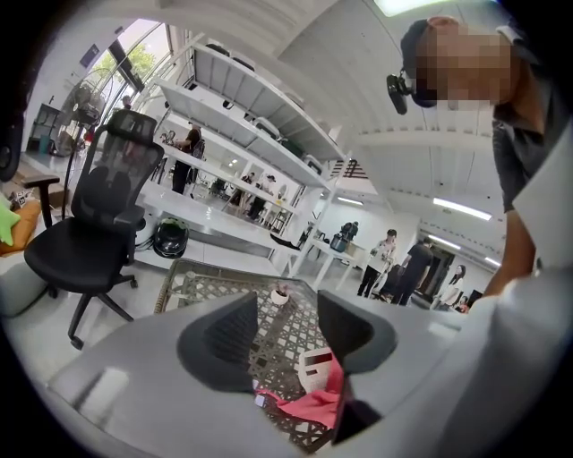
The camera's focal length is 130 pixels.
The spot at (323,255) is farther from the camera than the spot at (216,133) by 1.99 m.
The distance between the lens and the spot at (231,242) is 1.71 m.
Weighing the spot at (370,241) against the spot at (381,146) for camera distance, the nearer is the spot at (381,146).
